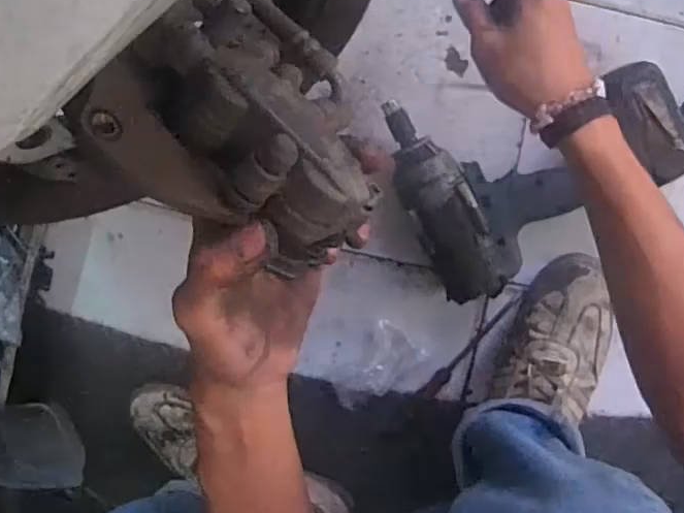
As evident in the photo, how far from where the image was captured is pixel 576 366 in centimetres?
60.1

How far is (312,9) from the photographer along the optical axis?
0.473m

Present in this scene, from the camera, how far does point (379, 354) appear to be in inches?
25.58

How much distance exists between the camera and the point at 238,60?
0.253 metres

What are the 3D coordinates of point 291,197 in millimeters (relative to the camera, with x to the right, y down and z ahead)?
(-20, -23, 251)

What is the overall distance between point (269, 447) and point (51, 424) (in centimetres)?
51.8

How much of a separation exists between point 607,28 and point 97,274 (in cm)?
62.9

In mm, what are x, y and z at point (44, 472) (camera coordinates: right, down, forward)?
(-406, 312, 770)

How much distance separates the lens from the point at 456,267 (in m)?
0.581

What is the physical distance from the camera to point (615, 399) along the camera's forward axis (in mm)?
656

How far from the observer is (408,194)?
1.893 feet

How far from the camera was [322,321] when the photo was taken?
676 millimetres

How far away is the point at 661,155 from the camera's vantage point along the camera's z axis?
20.68 inches

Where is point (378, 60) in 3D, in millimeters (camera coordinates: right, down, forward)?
(36, -196, 614)
